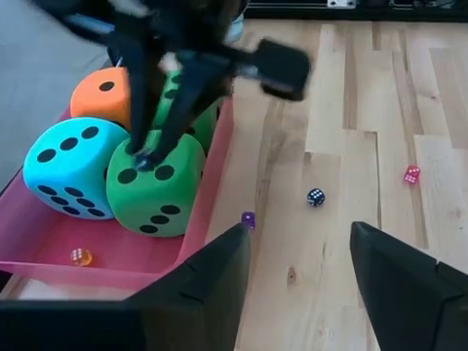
How far apart sideways are the gripper tips and the tiny orange die near 80,255, and in what direction?
=> About 198 mm left, I think.
I need to line up with the teal die near 64,167. How far sideways?
=> Estimate: 200 mm left.
In the image, to point at the tiny orange die near 80,255, up or down for the end effector?
=> Shift down.
Estimate depth: the teal die near 64,167.
=> Estimated at 284 mm.
